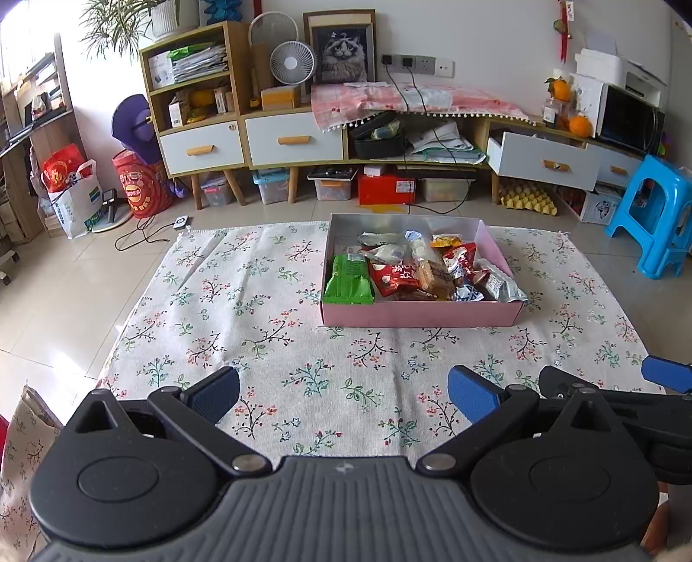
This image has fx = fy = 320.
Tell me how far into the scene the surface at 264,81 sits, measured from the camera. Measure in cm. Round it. I'd say 100 centimetres.
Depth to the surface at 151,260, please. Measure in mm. I'd estimate 1068 millimetres.
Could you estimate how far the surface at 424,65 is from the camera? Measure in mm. The surface at 424,65 sits about 1046 millimetres away.
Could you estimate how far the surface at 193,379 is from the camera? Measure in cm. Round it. About 33 centimetres.
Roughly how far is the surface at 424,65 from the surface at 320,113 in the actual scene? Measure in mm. approx 525 millimetres
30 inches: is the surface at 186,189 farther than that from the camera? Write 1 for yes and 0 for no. 1
